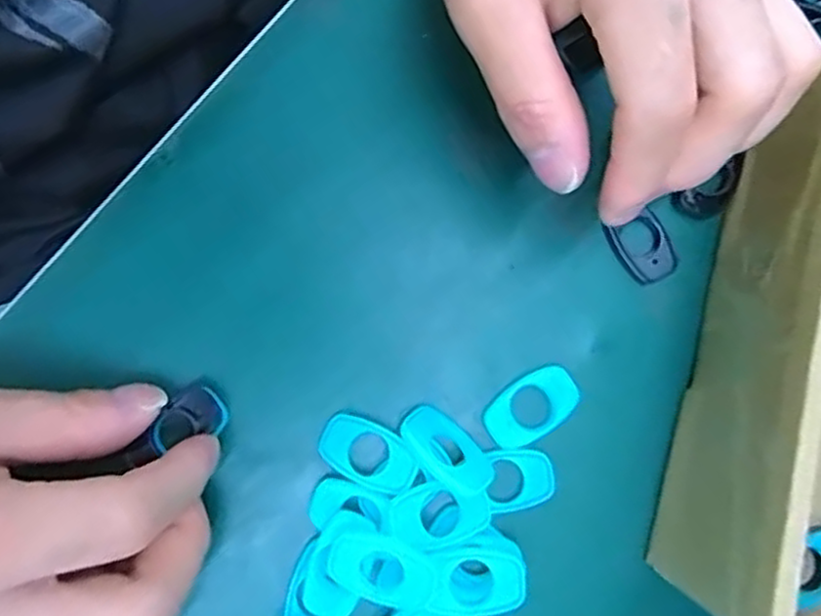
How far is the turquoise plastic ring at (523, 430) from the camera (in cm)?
23.6
